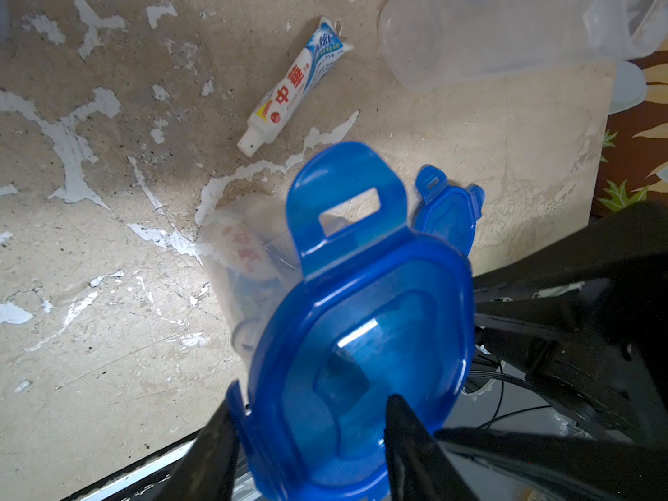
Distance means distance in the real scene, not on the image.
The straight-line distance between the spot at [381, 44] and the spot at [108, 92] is 7 inches.
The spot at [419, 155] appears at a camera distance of 11 inches.
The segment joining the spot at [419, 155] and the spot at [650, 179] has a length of 17 inches.
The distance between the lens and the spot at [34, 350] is 6 inches.
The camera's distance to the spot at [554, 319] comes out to 6 inches.
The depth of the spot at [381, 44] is 9 inches.
